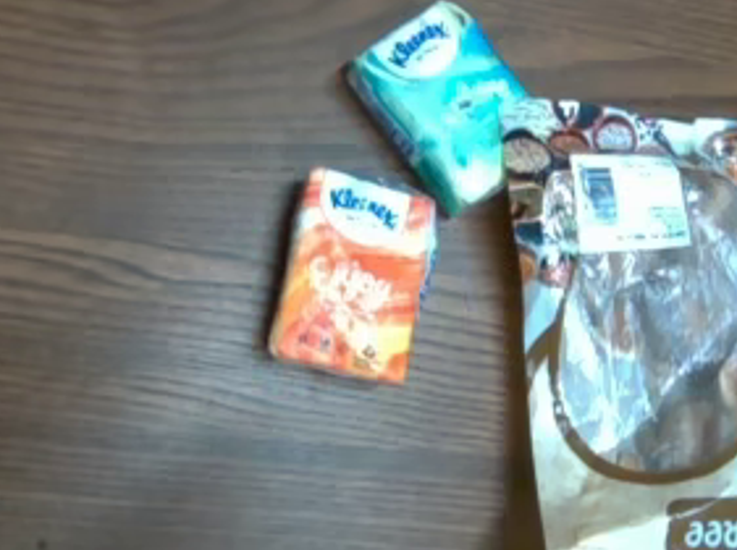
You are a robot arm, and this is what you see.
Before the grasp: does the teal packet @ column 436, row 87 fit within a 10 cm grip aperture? yes
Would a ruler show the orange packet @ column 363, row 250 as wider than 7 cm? no
